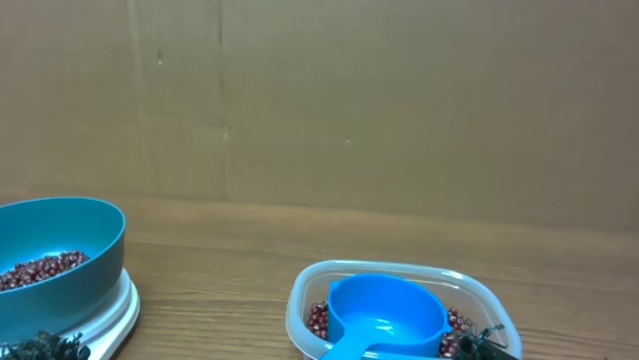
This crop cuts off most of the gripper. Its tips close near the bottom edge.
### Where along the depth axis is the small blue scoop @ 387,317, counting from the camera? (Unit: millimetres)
326 millimeters or so.

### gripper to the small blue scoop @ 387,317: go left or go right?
Should be right.

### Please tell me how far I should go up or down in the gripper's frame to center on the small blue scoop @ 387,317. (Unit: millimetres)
The gripper should go 145 millimeters down.

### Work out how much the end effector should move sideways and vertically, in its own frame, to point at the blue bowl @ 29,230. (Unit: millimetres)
It's 245 millimeters left and 109 millimeters down in the gripper's frame.

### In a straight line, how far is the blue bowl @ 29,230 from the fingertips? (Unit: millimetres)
It's 386 millimeters.

